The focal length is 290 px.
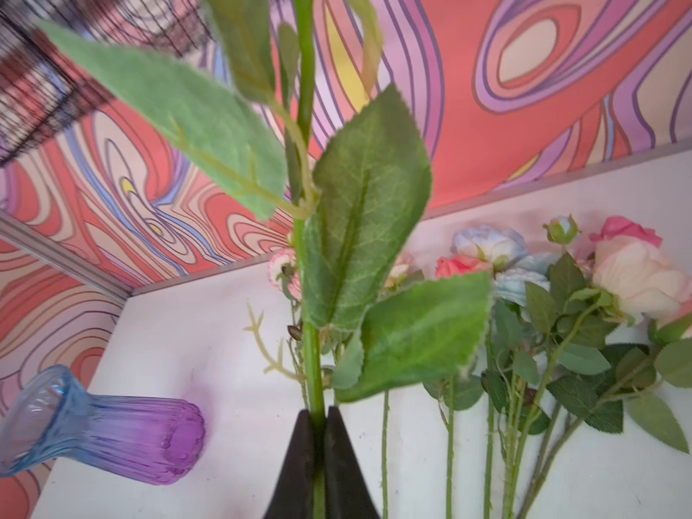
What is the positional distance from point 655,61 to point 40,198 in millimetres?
974

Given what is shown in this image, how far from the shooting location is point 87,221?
561mm

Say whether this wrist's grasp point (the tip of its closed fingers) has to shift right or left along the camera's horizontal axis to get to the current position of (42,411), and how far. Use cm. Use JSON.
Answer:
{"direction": "left", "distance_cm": 33.4}

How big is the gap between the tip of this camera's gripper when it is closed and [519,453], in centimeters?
29.5

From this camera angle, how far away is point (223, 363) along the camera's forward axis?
495 millimetres

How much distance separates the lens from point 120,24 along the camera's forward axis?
32.2 cm

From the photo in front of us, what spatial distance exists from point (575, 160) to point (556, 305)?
0.272 m

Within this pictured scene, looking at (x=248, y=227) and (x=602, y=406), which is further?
(x=248, y=227)

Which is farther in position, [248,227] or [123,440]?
[248,227]

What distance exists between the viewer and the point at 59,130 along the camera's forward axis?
1.357 feet

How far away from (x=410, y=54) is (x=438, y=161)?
0.155 meters

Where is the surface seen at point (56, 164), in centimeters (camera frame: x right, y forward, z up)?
(-51.4, 46.1, 15.8)

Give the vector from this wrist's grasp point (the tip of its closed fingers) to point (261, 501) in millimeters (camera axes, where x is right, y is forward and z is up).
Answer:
(-97, 268, -239)

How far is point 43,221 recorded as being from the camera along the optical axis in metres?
0.554

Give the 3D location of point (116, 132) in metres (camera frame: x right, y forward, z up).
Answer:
(-0.366, 0.423, 0.190)

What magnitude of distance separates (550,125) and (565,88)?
46 millimetres

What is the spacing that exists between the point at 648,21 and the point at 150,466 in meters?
0.762

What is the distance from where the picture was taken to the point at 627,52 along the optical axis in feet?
1.216

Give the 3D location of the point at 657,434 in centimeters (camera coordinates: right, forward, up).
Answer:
(27.2, 29.0, -14.4)

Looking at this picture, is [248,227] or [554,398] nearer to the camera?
[554,398]

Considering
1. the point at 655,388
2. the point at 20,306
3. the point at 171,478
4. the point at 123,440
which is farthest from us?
the point at 20,306

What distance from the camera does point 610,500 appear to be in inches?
11.07

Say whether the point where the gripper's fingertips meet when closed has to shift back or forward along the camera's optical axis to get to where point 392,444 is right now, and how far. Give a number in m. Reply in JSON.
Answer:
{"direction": "forward", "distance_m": 0.258}

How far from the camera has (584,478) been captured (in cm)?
29.3

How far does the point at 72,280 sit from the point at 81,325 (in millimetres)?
106

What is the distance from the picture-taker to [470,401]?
34.6 centimetres

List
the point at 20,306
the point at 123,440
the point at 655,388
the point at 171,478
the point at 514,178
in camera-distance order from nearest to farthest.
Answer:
the point at 655,388, the point at 123,440, the point at 171,478, the point at 514,178, the point at 20,306
